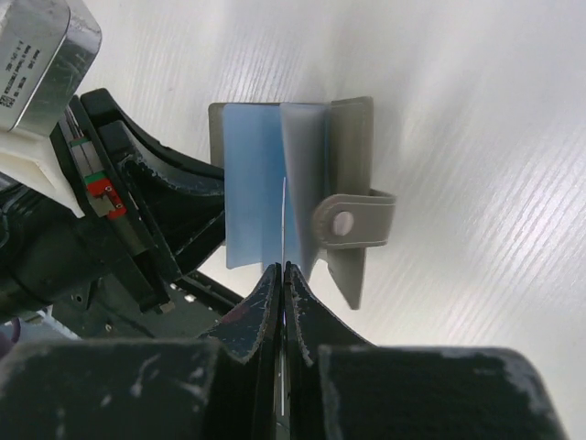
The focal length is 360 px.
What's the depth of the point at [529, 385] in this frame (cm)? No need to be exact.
3cm

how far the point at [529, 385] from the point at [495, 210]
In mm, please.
201mm

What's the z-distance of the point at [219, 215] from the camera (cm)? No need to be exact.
22cm

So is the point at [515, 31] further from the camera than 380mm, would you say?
no

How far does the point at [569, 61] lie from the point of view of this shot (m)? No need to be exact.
0.18m

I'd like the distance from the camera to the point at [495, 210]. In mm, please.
206mm

